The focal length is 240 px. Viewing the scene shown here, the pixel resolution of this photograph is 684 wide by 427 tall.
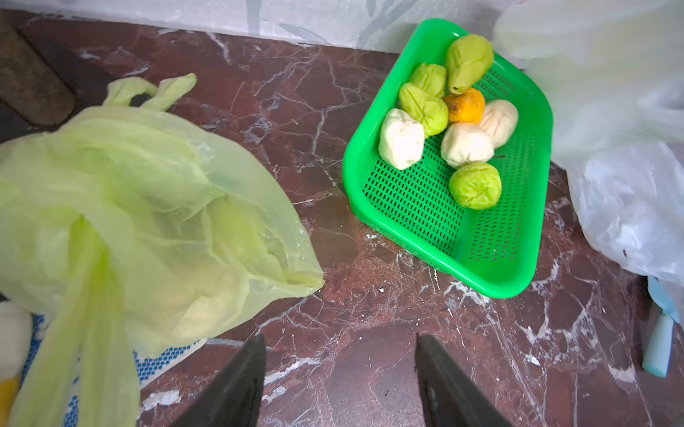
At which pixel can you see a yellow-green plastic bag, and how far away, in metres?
(148, 206), 0.147 metres

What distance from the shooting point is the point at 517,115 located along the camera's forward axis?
420mm

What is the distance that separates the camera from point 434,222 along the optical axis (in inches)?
15.13

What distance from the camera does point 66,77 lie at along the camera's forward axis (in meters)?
0.303

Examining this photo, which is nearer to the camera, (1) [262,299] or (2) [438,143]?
(1) [262,299]

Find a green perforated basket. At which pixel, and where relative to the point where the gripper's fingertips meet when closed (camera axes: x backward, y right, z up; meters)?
[418, 206], offset (-0.290, 0.125, 0.058)

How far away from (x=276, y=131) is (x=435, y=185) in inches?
10.64

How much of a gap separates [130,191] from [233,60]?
32.8 centimetres

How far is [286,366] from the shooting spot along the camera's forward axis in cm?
27.7

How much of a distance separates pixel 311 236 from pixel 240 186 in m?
0.151

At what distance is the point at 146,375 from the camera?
0.238m

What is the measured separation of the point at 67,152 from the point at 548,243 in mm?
622

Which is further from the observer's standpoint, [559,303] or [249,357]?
[559,303]

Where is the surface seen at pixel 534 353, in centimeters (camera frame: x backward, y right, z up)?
(-36.9, 30.0, -20.4)

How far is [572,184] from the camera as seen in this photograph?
46.7cm

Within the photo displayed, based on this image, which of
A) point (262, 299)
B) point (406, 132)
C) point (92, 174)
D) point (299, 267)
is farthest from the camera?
point (406, 132)

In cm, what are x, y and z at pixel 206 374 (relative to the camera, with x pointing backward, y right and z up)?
(-25.4, -14.2, -16.2)

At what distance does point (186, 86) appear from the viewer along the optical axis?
0.712ft

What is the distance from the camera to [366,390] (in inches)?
11.46
